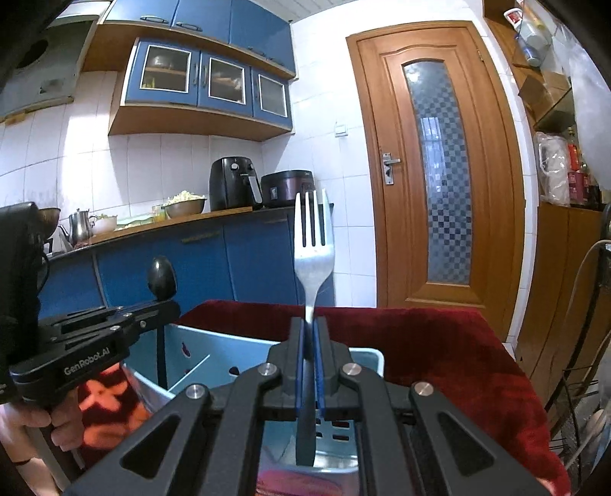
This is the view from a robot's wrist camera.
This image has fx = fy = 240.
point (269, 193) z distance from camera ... 1267 mm
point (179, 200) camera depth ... 838 mm
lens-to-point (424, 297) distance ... 1208 mm
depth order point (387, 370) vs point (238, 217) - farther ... Point (238, 217)
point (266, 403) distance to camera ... 65 mm
